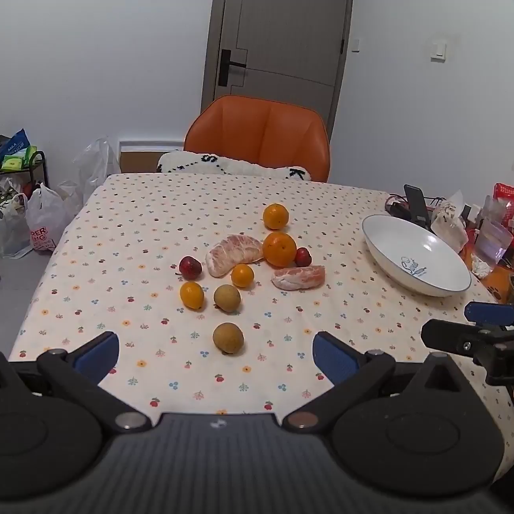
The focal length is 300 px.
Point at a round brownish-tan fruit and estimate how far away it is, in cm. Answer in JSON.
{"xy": [227, 336], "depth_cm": 24.5}
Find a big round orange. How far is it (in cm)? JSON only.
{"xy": [278, 247], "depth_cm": 34.7}
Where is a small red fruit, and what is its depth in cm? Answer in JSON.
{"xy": [302, 257], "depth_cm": 36.0}
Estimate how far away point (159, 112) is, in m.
1.581
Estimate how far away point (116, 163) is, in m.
1.587
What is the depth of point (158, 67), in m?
1.406
